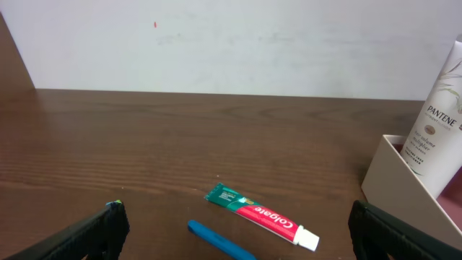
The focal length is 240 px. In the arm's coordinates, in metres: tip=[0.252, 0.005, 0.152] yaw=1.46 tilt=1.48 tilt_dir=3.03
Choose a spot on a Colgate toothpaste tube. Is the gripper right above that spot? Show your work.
Colgate toothpaste tube: at (263, 215)
Spot straight below the gripper: below the image
Gap right in the image ≈ 0.041 m
Gap up in the image ≈ 0.119 m
Image right, in the arm's axes = (cos(yaw), sin(yaw)) = (cos(1.46), sin(1.46)) = (0.111, 0.994)
Image up, in the arm's axes = (-sin(yaw), cos(yaw)) = (-0.994, 0.111)
Move = gap right × image right + gap up × image up = 0.041 × (0.111, 0.994) + 0.119 × (-0.994, 0.111) = (-0.114, 0.054) m
Target = tip + move = (0.252, 0.005) + (-0.114, 0.054) = (0.138, 0.059) m
Distance to move = √((-0.114)² + 0.054²) = 0.126 m
Lined up (within 0.02 m)? 0.126 ≥ 0.02, so no
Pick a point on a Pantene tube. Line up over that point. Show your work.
Pantene tube: at (437, 123)
Spot straight below the gripper: below the image
Gap right in the image ≈ 0.195 m
Gap up in the image ≈ 0.129 m
Image right, in the arm's axes = (cos(yaw), sin(yaw)) = (cos(1.46), sin(1.46)) = (0.111, 0.994)
Image up, in the arm's axes = (-sin(yaw), cos(yaw)) = (-0.994, 0.111)
Move = gap right × image right + gap up × image up = 0.195 × (0.111, 0.994) + 0.129 × (-0.994, 0.111) = (-0.107, 0.208) m
Target = tip + move = (0.252, 0.005) + (-0.107, 0.208) = (0.145, 0.213) m
Distance to move = √((-0.107)² + 0.208²) = 0.234 m
Lined up already (within 0.02 m)? 0.234 ≥ 0.02, so no
